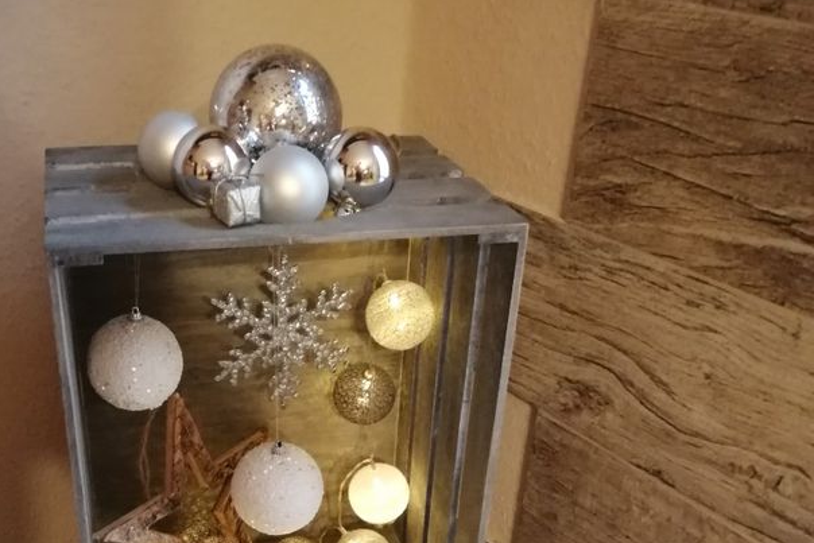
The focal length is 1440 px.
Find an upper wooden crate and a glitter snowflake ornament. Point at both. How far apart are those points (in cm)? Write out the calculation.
Upper wooden crate: pixel (414, 433), depth ≈ 150.1 cm
Glitter snowflake ornament: pixel (280, 330), depth ≈ 138.2 cm
Offset in the image plane ≈ 16.6 cm
Depth offset = 150.1 - 138.2 = 11.9 cm
Straight-line distance = √(offset in the image plane² + depth offset²) = √(16.6² + 11.9²) = 20.4 cm
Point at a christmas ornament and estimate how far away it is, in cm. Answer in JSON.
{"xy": [189, 518], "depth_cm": 144.5}
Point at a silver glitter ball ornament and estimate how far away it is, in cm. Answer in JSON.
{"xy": [276, 100], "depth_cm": 126.4}
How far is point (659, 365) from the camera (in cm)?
149.3
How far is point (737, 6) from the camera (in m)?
1.33
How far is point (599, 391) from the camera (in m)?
1.58
